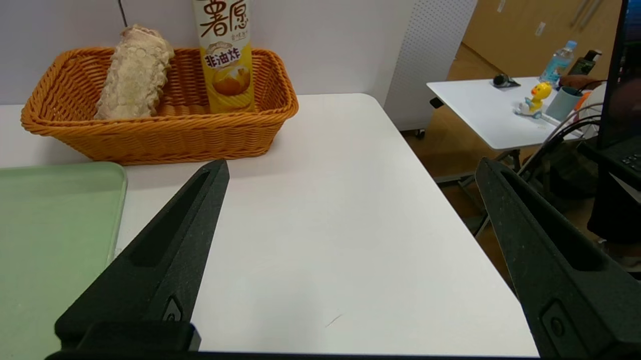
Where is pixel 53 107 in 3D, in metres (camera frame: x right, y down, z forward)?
(-0.311, -0.088, 0.372)

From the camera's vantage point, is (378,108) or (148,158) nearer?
(148,158)

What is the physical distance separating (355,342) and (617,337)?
10.12 inches

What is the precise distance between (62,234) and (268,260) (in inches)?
8.38

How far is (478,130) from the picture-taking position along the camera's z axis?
1066 millimetres

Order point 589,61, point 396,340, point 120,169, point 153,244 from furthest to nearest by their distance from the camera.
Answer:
point 589,61 → point 120,169 → point 396,340 → point 153,244

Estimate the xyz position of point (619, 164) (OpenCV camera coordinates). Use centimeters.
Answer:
(43.6, -2.9, 47.6)

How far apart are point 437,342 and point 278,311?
0.497ft

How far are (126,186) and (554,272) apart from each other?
16.81 inches

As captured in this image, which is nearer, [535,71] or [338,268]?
[338,268]

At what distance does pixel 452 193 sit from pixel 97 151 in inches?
60.47

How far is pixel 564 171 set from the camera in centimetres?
146.7

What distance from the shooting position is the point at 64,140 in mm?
351

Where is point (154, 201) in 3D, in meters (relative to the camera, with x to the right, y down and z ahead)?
(-0.199, 0.021, 0.383)

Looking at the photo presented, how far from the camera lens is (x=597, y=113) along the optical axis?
2.008 feet

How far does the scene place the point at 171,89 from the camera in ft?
1.643

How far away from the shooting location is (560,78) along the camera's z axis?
1317 millimetres

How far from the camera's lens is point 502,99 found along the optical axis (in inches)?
48.59

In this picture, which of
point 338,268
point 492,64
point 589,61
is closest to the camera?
point 338,268

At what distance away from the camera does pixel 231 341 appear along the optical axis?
282 millimetres

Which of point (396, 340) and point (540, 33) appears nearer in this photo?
point (396, 340)

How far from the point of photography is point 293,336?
11.47 inches

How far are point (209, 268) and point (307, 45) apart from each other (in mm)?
390
